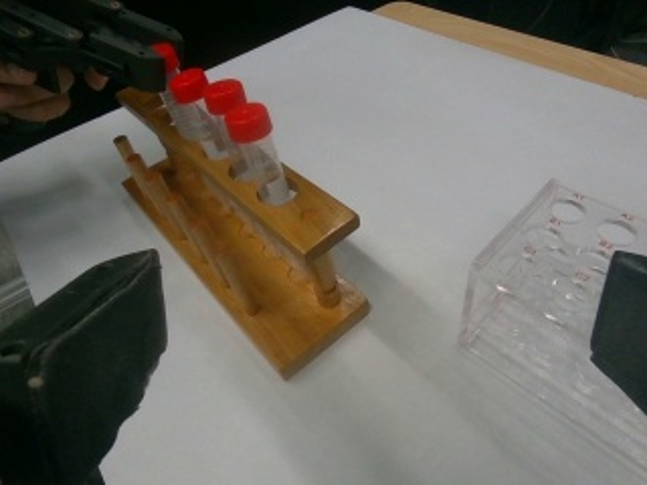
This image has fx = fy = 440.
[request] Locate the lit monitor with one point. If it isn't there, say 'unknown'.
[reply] unknown
